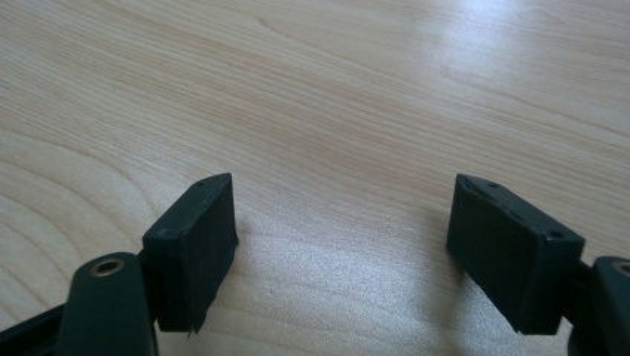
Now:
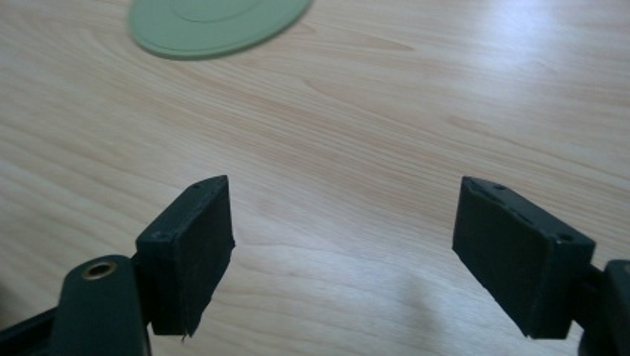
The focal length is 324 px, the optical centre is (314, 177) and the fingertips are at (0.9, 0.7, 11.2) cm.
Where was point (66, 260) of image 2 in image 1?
out of view
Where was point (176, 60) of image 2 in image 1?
out of view
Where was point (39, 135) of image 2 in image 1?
out of view
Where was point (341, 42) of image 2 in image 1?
out of view
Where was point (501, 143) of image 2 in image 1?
[505, 100]
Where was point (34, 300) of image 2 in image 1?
out of view
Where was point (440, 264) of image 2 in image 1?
[435, 254]
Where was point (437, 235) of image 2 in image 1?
[430, 214]
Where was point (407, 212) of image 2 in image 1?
[391, 184]
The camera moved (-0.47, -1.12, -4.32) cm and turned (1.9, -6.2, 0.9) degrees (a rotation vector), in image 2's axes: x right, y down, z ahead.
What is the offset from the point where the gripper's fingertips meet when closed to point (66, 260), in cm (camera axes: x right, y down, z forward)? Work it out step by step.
In image 1: out of view, so can't triangulate
Depth by eye ≈ 16.2 cm
Right of the camera ≈ -12.6 cm
Down from the camera ≈ 4.2 cm
Offset = (right, down, depth) - fingertips = (-12.6, 4.2, 16.2) - (0.9, 0.7, 11.2) = (-13.5, 3.5, 5.0) cm
Is that point where the fingertips would close? no
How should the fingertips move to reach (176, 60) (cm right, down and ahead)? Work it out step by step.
In image 1: out of view, so can't triangulate
Depth by eye ≈ 23.7 cm
Right of the camera ≈ -10.2 cm
Down from the camera ≈ -8.7 cm
Offset = (right, down, depth) - fingertips = (-10.2, -8.7, 23.7) - (0.9, 0.7, 11.2) = (-11.1, -9.4, 12.5) cm
Is that point where the fingertips would close? no
